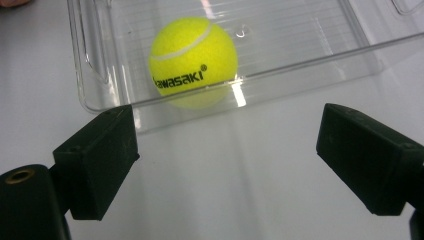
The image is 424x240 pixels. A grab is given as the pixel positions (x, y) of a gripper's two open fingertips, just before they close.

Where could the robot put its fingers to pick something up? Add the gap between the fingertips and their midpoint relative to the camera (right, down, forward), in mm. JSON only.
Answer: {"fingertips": [[77, 100], [113, 81]], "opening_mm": 28, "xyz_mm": [-82, -20, 154]}

